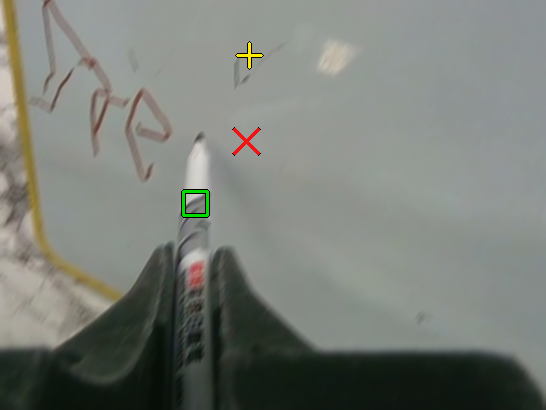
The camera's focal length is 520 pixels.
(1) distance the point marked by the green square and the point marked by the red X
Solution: Best guess: 43 millimeters.
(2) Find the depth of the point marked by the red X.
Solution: Looks like 189 millimeters.
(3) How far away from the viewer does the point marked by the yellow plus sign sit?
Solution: It's roughly 169 millimeters from the lens.
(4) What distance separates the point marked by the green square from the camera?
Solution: I'd say 155 millimeters.
